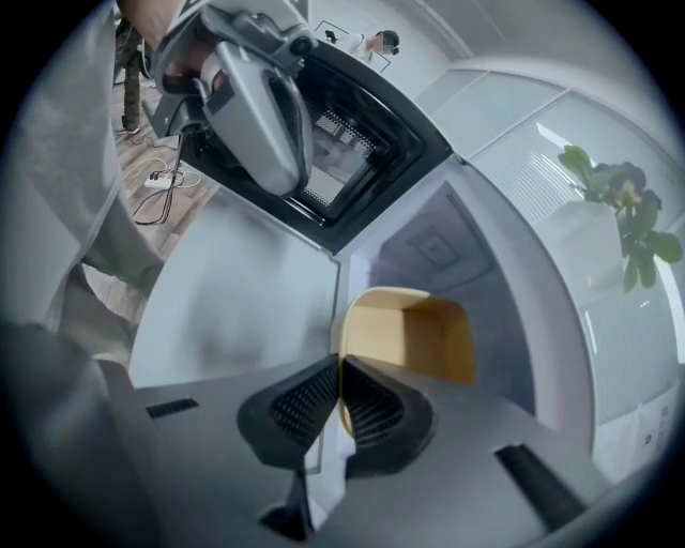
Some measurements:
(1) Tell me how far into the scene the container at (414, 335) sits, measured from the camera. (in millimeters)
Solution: Roughly 164 mm.
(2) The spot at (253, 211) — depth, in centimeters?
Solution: Close to 24.0 cm.
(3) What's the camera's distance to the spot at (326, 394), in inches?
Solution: Somewhere near 3.7 in.
